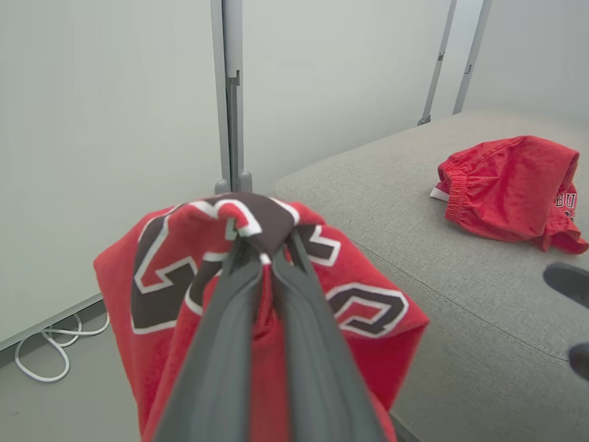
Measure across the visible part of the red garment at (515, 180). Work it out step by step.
True span ≈ 13.2 cm
Edges: (509, 241), (521, 136)
Apparent span = √((521 − 509)² + (241 − 136)²) = 106 px
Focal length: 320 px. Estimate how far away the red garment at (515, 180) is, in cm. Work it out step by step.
Depth = focal length × true span / apparent span = 320 × 13.2 / 106 = 39.8 cm
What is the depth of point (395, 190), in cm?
52.2
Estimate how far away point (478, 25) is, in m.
1.222
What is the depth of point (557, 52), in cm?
104.8
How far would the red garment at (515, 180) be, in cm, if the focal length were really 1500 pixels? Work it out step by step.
Depth = focal length × true span / apparent span = 1500 × 13.2 / 106 = 186.8 cm
